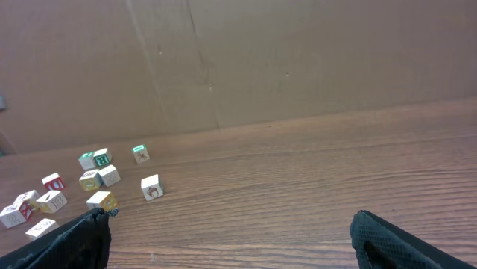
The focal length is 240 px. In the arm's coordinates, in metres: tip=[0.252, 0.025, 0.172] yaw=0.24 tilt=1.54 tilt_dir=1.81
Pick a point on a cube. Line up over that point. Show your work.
Cube: at (151, 184)
Where the gripper would land: below the picture
Gap right in the picture ≈ -0.182 m
Gap up in the picture ≈ 0.267 m
Picture right, in the arm's axes = (cos(yaw), sin(yaw)) = (cos(0.24), sin(0.24)) = (0.971, 0.238)
Picture up, in the arm's axes = (-sin(yaw), cos(yaw)) = (-0.238, 0.971)
Move = gap right × picture right + gap up × picture up = -0.182 × (0.971, 0.238) + 0.267 × (-0.238, 0.971) = (-0.240, 0.216) m
Goal = tip + move = (0.252, 0.025) + (-0.240, 0.216) = (0.012, 0.241) m
Length of the move = √((-0.240)² + 0.216²) = 0.323 m
Lined up before the move (within 0.02 m)? 0.323 ≥ 0.02, so no
